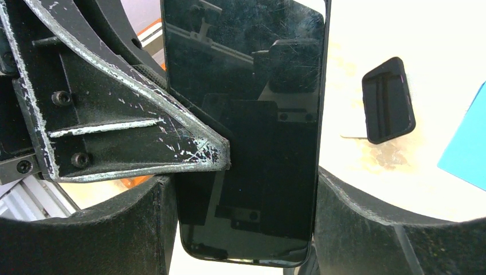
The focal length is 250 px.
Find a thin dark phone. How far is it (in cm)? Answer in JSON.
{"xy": [388, 110], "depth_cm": 40.1}
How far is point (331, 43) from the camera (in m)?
0.637
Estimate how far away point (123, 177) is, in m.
0.114
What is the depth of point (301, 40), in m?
0.099
